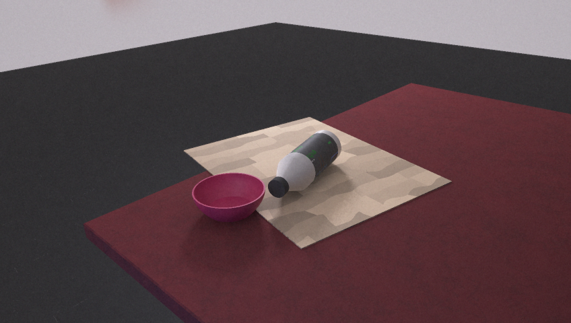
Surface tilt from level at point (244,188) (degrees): 57
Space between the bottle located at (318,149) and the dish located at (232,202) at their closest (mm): 5
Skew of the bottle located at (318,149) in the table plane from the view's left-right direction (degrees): 61
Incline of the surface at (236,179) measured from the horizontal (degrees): 71
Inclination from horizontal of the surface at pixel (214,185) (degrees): 65
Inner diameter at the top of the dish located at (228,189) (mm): 104
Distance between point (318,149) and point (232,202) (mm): 168
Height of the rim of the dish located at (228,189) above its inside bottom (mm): 33
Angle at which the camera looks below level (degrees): 26
